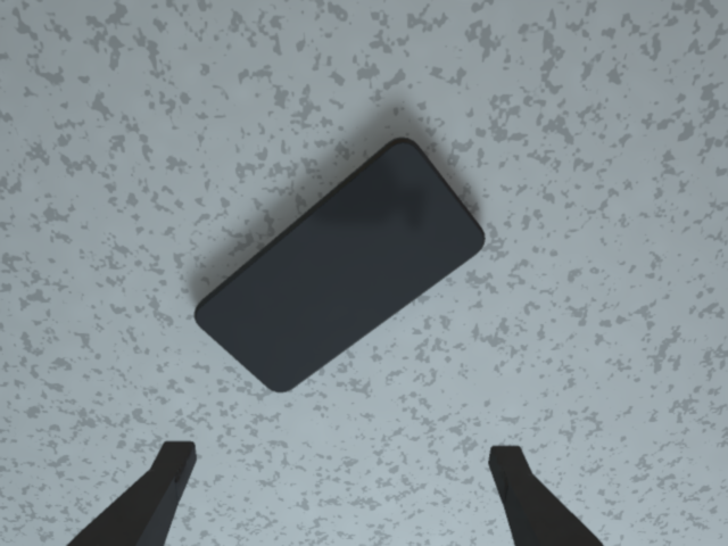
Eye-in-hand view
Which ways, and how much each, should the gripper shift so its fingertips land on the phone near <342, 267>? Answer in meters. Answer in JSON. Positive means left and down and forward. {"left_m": 0.00, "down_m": -0.01, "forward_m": 0.12}
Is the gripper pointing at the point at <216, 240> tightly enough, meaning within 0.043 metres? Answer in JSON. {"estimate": false}
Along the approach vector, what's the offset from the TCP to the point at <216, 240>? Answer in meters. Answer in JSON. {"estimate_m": 0.12}
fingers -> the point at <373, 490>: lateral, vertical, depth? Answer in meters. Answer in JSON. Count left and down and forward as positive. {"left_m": -0.01, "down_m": 0.15, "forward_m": 0.13}
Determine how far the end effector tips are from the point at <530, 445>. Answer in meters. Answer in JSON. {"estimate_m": 0.20}
